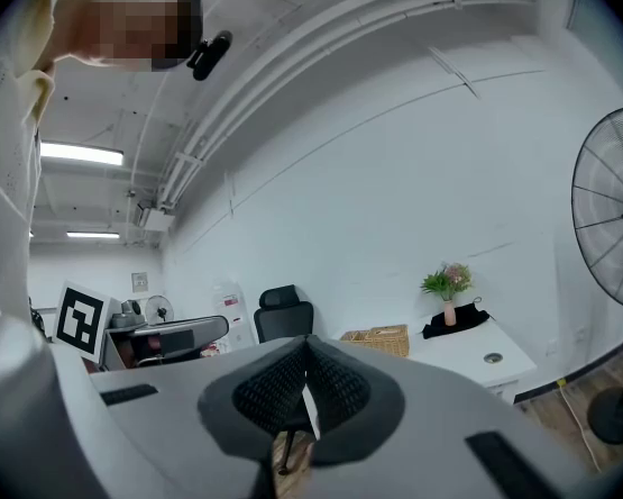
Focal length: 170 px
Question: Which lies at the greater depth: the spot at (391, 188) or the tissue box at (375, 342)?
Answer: spot at (391, 188)

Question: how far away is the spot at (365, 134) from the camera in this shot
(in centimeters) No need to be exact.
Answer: 107

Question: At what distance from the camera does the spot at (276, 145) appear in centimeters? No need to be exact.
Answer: 152

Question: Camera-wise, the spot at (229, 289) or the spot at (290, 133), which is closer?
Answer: spot at (290, 133)

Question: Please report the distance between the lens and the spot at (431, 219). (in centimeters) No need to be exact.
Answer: 86

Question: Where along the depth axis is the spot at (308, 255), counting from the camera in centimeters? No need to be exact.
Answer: 130

